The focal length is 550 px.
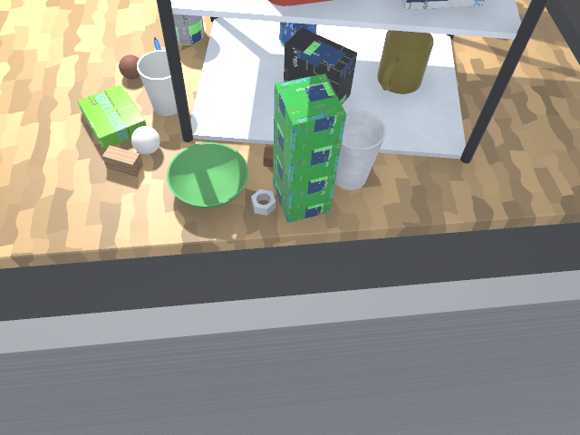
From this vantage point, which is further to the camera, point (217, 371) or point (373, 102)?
point (373, 102)

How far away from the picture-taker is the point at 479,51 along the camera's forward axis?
40.15 inches

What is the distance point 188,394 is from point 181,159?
18.39 inches

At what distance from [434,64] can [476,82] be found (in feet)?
0.259

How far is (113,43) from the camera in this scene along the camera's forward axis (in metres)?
0.997

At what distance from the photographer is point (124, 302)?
4.652 feet

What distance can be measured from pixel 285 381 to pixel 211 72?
0.665 m

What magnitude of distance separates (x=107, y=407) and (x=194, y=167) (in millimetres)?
468

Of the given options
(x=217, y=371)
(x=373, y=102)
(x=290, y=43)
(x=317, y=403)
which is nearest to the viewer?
(x=217, y=371)

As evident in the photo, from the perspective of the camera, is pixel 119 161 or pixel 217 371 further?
pixel 119 161

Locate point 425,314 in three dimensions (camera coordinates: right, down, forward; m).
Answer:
(0.083, 0.059, 0.337)

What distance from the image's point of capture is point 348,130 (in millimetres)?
802

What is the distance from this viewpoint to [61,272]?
145.9 centimetres

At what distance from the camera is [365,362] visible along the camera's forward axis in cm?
40.3

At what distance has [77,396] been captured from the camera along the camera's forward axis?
1.286ft

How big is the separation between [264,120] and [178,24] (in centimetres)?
24.2

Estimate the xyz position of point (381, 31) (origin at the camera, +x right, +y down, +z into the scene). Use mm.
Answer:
(171, -347, 1028)

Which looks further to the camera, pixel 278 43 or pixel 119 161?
pixel 278 43

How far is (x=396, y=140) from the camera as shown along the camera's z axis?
2.885 feet

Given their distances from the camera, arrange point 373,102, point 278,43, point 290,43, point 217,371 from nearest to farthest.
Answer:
point 217,371
point 290,43
point 373,102
point 278,43

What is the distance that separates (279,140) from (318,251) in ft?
2.747

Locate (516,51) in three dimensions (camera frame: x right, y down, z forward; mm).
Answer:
(281, -207, 687)

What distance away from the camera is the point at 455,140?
884mm
